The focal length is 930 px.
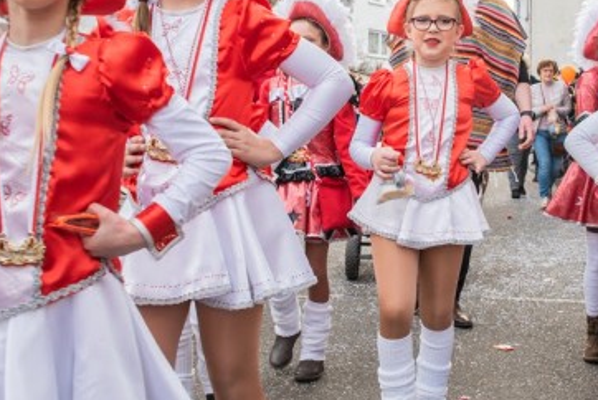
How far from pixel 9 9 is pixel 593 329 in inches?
161

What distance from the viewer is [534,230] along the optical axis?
11.0m

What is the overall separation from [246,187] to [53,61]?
0.92 metres

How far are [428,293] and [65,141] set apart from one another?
90.6 inches

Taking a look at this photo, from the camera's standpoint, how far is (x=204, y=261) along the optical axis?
3005mm

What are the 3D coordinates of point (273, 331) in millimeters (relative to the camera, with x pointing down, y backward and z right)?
(880, -6533, -155)

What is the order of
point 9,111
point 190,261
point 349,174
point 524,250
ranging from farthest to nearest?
1. point 524,250
2. point 349,174
3. point 190,261
4. point 9,111

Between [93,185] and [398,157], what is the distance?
2.00 metres

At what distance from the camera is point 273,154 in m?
3.05

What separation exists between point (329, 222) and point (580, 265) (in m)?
3.72

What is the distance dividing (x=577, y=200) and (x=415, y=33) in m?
2.10

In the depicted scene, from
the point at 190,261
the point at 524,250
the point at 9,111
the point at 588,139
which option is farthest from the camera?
the point at 524,250

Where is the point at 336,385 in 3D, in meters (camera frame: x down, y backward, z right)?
(1.01, -5.25, 0.22)

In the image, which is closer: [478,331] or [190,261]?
[190,261]

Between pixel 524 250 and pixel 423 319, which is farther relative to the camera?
pixel 524 250

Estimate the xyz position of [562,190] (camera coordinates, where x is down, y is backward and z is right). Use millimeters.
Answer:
(-49, -5898, 1712)

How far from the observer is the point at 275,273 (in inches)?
125

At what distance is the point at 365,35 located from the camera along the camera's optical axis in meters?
49.6

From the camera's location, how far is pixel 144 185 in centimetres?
323

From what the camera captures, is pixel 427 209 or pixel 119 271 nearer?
pixel 119 271

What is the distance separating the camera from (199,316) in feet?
10.3

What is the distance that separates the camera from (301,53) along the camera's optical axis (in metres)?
3.23

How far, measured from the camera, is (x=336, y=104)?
3.21 meters
